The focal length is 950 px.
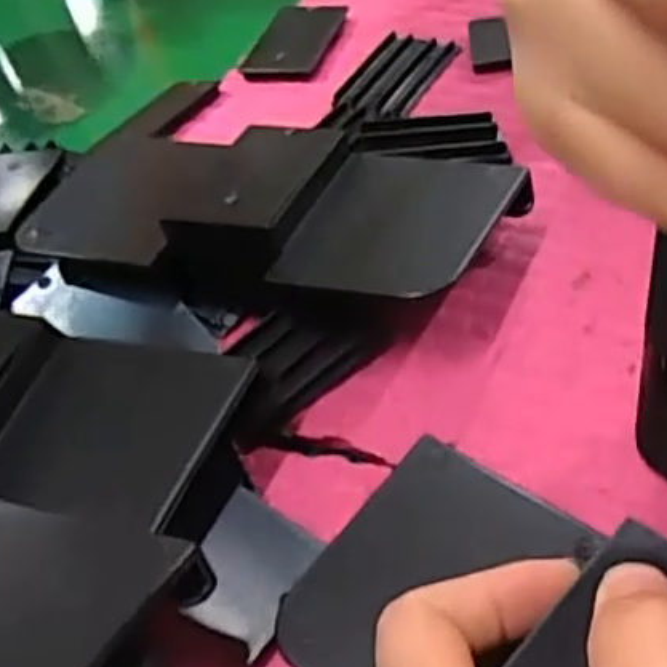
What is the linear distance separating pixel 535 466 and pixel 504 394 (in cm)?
2.9

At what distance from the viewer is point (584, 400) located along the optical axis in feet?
0.917

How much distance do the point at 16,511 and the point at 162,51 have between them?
28.9 cm

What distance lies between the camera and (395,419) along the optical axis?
0.293m

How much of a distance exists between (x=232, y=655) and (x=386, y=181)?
0.155 metres

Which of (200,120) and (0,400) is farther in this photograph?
(200,120)

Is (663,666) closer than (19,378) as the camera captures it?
Yes

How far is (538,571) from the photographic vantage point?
8.37 inches

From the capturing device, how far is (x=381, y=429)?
11.49 inches

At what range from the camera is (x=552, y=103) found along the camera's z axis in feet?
0.490

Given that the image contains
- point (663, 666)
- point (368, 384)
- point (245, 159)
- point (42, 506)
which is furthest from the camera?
point (245, 159)

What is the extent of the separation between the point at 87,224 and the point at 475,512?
17.2 cm

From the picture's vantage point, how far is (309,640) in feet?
0.747

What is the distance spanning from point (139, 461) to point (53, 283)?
9.8 cm

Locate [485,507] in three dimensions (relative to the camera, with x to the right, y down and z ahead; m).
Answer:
(0.041, 0.046, 0.248)

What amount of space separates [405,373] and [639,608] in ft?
0.456

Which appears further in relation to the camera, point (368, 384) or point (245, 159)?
point (245, 159)

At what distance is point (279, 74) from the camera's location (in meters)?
0.433

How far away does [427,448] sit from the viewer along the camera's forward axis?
26.5 cm

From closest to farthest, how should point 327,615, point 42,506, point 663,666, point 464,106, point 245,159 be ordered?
point 663,666 → point 327,615 → point 42,506 → point 245,159 → point 464,106

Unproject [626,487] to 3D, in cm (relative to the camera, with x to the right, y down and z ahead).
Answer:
(8.2, 4.3, 25.5)

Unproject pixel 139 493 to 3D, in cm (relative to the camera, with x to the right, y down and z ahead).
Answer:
(-5.0, 4.3, 27.2)

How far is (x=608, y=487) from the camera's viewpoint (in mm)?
257
